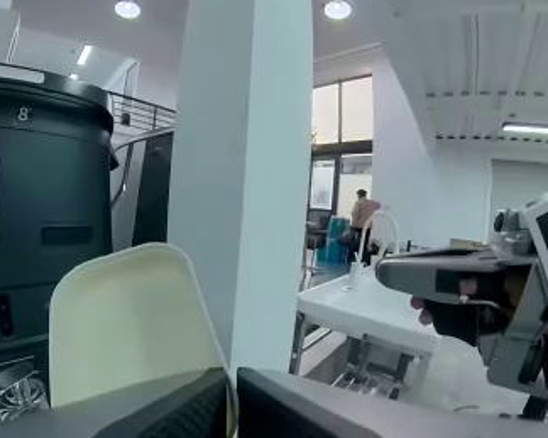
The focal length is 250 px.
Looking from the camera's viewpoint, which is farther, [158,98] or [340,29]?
[158,98]

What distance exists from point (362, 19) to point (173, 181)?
5.48 meters

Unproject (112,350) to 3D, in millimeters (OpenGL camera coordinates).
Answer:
(-74, -62, -95)

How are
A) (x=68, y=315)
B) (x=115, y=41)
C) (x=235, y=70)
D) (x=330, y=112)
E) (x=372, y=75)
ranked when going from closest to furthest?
(x=68, y=315) < (x=235, y=70) < (x=115, y=41) < (x=372, y=75) < (x=330, y=112)

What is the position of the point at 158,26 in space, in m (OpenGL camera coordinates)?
(-2.179, 4.033, -4.246)

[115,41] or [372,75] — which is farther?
[372,75]

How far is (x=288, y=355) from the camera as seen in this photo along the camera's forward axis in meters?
0.58

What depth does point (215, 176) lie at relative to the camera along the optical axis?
44.5 cm

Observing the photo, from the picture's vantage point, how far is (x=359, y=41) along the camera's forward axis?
476.8 cm

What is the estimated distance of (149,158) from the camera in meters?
0.80

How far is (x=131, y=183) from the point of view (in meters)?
0.83

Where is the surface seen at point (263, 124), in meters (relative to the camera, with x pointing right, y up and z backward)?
(-0.016, 0.164, -0.433)

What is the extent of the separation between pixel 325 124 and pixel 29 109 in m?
6.28

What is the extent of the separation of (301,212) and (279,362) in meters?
0.35

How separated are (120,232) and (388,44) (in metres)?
2.61

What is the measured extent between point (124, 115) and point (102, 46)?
1.63 metres

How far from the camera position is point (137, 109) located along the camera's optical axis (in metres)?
5.35

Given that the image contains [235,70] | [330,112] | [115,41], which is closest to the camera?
[235,70]

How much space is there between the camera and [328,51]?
5.17 meters

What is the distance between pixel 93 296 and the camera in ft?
0.35

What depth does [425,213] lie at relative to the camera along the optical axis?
4.59 m

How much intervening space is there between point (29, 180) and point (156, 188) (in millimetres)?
412

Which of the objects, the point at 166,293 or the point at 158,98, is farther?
the point at 158,98
